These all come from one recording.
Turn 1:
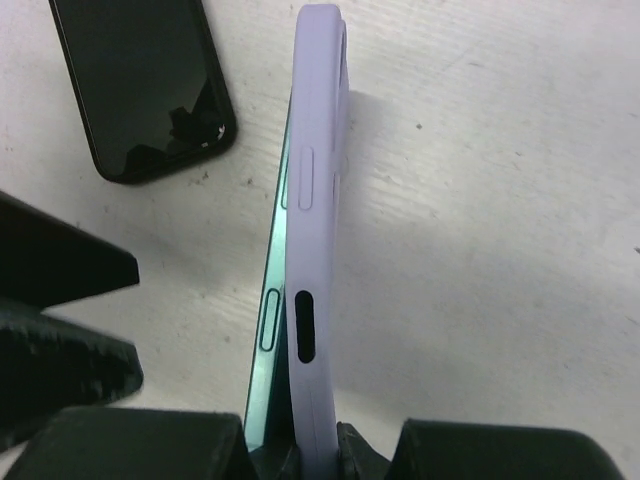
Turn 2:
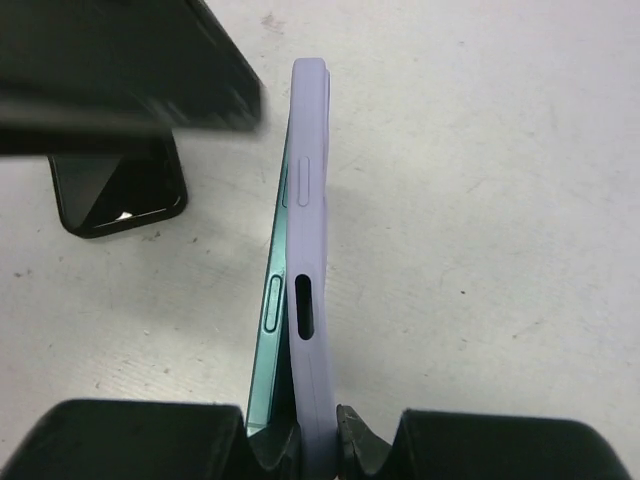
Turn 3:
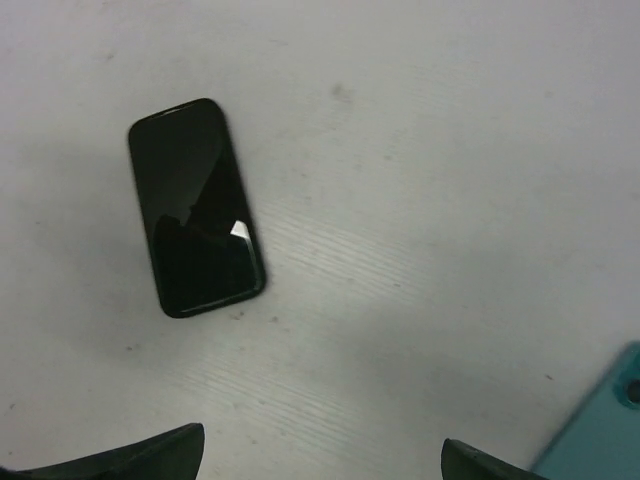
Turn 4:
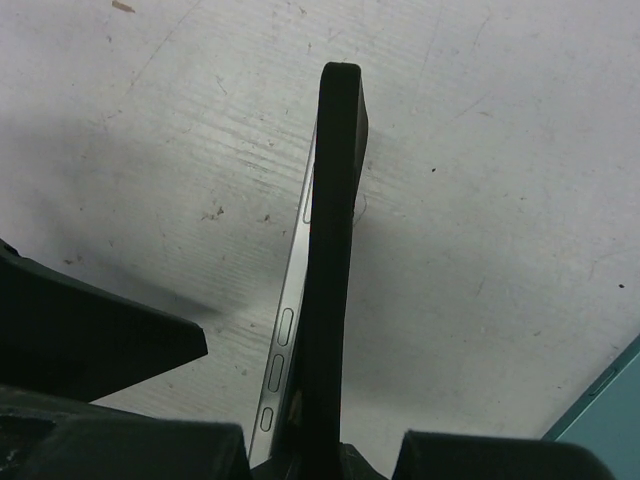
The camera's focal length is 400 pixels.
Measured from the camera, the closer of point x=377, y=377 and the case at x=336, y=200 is the case at x=336, y=200.
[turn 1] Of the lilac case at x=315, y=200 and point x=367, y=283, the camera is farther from point x=367, y=283.
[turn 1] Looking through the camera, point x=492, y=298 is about 7 inches away.
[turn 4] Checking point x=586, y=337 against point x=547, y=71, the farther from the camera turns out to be point x=586, y=337.
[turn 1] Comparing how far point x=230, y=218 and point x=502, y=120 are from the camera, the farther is point x=230, y=218.
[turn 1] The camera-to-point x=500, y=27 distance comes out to 6 inches.
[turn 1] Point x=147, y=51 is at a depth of 6 inches.
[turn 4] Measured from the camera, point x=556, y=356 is 8 inches away.
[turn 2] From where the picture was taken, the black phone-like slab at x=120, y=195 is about 9 inches away.
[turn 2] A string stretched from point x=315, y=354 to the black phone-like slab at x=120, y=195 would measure 7 inches.
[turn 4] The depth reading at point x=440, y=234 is 7 inches.
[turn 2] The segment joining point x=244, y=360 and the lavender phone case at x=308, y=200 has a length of 6 inches.
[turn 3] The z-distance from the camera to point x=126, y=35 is 10 inches.
